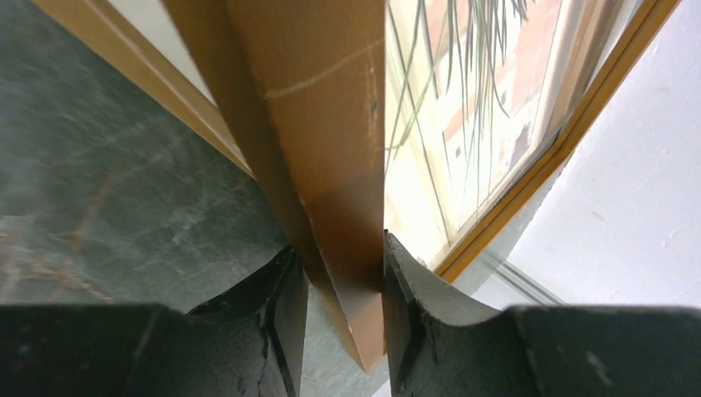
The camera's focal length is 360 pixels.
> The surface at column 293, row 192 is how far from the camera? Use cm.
Approximately 7.7 cm.
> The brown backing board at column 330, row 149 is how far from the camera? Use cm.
Approximately 7.4 cm.
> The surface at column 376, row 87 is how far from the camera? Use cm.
Approximately 7.1 cm.
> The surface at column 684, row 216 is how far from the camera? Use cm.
Approximately 50.3 cm.
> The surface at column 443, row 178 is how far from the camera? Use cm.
Approximately 20.7 cm.
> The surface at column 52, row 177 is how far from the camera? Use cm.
Approximately 7.3 cm.
